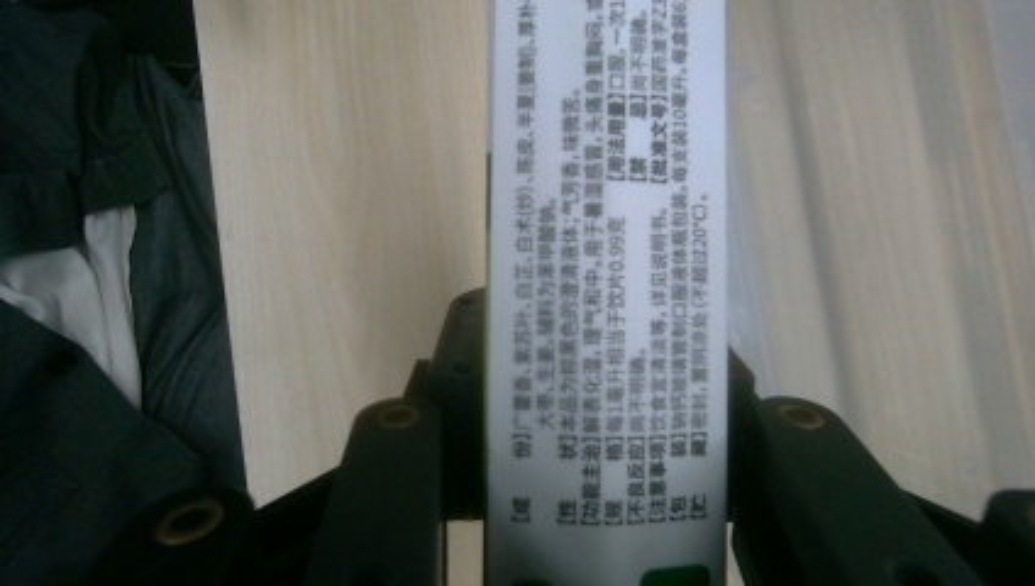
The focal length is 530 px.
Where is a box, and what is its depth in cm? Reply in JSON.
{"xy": [606, 245], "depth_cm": 6.8}
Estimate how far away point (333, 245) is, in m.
0.27
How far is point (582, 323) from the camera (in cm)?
6.8
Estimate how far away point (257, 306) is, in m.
0.26
